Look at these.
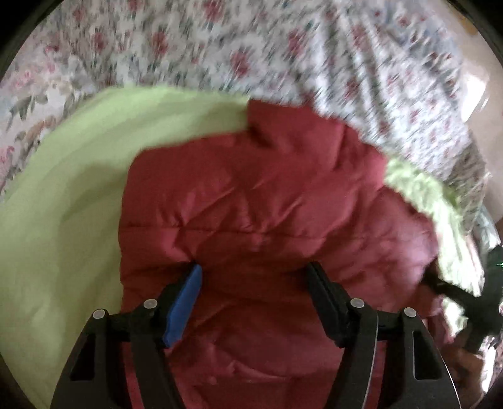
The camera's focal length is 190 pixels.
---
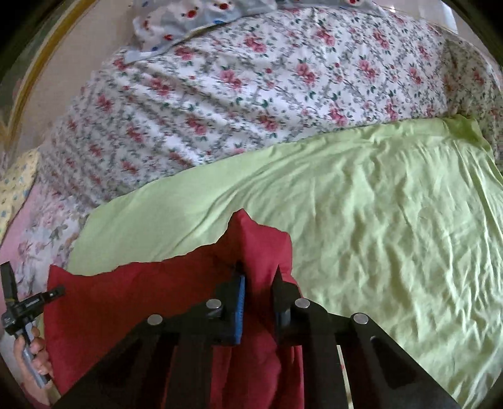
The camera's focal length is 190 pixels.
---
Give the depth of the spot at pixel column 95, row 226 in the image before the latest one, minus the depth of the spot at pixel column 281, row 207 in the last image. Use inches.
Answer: -6
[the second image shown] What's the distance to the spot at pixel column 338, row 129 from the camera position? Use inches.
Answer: 14
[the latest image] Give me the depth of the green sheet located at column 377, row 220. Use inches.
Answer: 9
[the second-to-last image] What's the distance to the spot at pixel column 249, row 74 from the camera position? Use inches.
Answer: 10
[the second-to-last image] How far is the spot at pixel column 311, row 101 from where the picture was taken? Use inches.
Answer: 12
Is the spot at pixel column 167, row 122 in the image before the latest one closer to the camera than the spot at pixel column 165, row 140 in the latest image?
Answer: Yes
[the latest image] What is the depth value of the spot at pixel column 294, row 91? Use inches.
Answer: 13
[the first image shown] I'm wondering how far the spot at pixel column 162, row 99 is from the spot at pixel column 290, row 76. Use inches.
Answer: 8
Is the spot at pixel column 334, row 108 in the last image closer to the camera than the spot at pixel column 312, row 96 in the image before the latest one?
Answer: No
